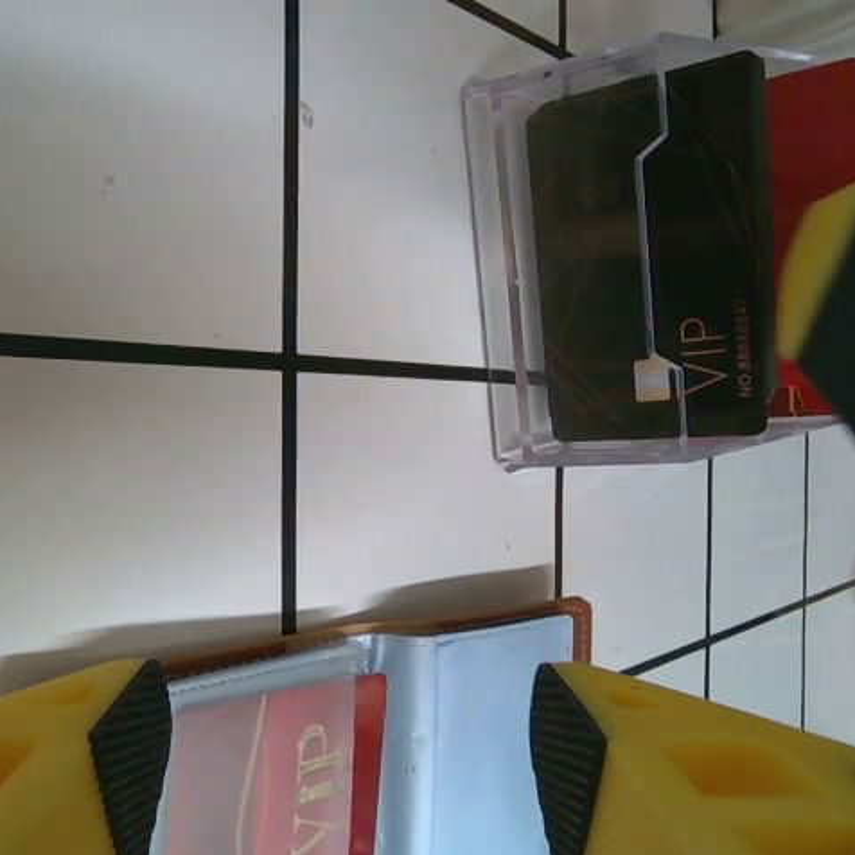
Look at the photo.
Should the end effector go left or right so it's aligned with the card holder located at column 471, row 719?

right

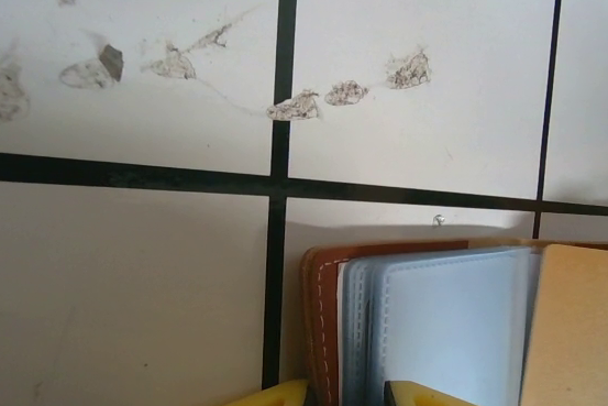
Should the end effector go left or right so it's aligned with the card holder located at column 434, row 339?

right

